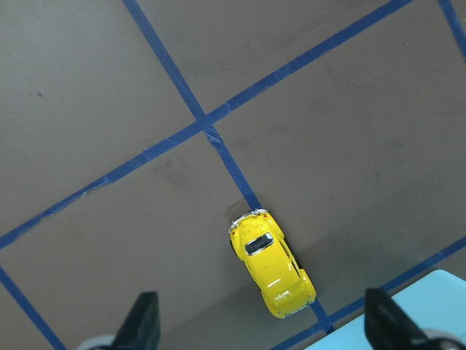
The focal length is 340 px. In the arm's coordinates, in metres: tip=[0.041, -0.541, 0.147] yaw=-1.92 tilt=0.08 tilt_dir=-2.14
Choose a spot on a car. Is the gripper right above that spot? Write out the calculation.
Car: at (258, 242)
Where the gripper would land: (233, 213)
Offset right in the picture ≈ 0.020 m
Offset up in the picture ≈ -0.019 m
Picture right, in the arm's axes = (cos(yaw), sin(yaw)) = (cos(-1.92), sin(-1.92)) = (-0.342, -0.940)
Picture up, in the arm's axes = (-sin(yaw), cos(yaw)) = (0.940, -0.342)
Move = offset right × picture right + offset up × picture up = 0.020 × (-0.342, -0.940) + (-0.019) × (0.940, -0.342) = (-0.025, -0.012) m
New position = tip + move = (0.041, -0.541) + (-0.025, -0.012) = (0.016, -0.553) m
Distance to move = √((-0.025)² + (-0.012)²) = 0.028 m
Lined up (within 0.02 m)? 0.028 ≥ 0.02, so no
